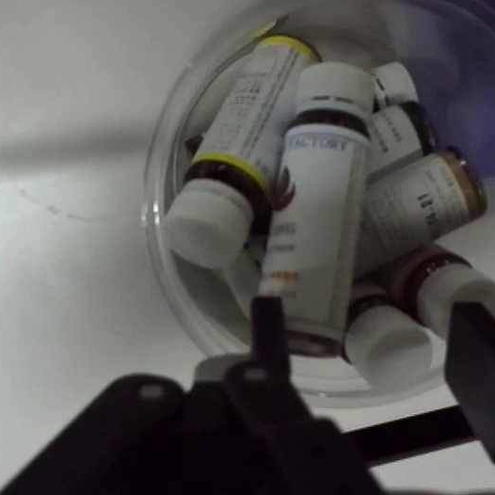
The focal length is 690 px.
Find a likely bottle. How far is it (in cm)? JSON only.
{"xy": [433, 279], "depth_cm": 19.3}
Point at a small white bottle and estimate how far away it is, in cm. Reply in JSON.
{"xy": [387, 343], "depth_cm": 18.7}
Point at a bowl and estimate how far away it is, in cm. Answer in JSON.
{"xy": [378, 19], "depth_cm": 24.6}
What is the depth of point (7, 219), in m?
0.242
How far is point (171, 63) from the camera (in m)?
0.238
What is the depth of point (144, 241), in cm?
25.1
